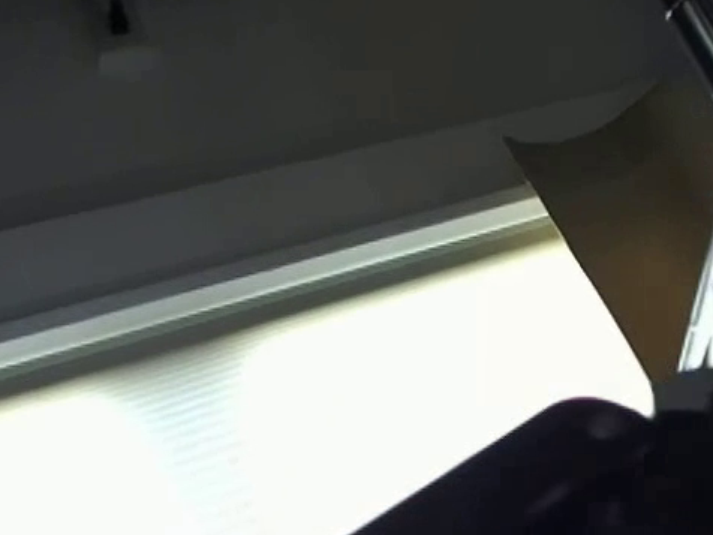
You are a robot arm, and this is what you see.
Camera distance of the point at 583,355?
Options: 9.1 ft | 4.5 ft | 6.4 ft | 3.2 ft
4.5 ft
Looking at this photo, would you say the point at 605,274 is nearer to the camera than the point at 712,56?
Options: No | Yes
No
How far is the point at 583,355 from the point at 345,379?
Options: 1.6 ft | 2.5 ft | 1.0 ft
1.0 ft
Depth reading at the point at 469,357?
Options: 4.5 ft | 2.4 ft
4.5 ft
Need depth of the point at 662,366 from the camera.
Options: 7.7 ft | 4.2 ft | 1.3 ft | 2.3 ft
4.2 ft
Please report the distance between the lens and the point at 364,426.
Options: 6.8 ft | 4.3 ft | 10.7 ft
4.3 ft
